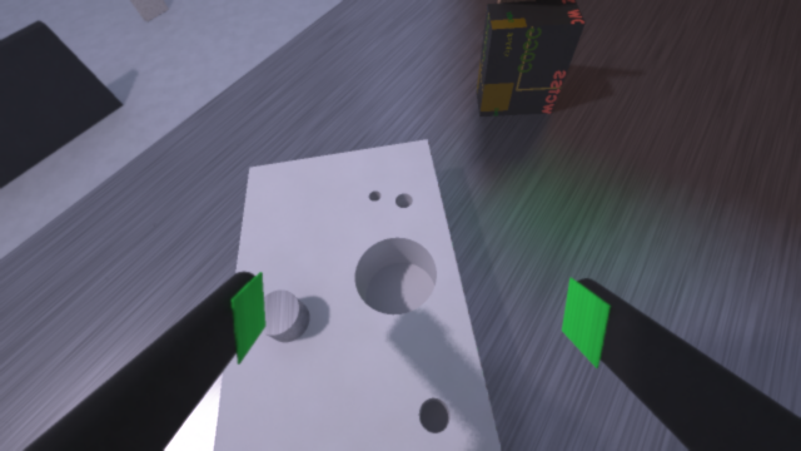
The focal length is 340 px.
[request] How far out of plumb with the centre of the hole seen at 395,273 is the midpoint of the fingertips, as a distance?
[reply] Approximately 3.8 cm
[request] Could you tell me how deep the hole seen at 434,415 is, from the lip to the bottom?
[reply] Approximately 2.1 cm
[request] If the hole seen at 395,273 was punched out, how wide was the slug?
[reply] Approximately 4.4 cm
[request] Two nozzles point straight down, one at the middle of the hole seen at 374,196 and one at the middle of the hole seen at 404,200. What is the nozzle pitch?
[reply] Approximately 1.8 cm
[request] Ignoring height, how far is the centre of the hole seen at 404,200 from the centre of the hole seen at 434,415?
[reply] Approximately 11.4 cm
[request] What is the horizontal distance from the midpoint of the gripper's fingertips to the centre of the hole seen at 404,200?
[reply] Approximately 8.3 cm
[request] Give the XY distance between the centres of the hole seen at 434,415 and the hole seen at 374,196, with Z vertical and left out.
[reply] Approximately 12.1 cm
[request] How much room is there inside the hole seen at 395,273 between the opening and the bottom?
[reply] Approximately 3.4 cm
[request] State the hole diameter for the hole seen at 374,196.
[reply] Approximately 0.8 cm
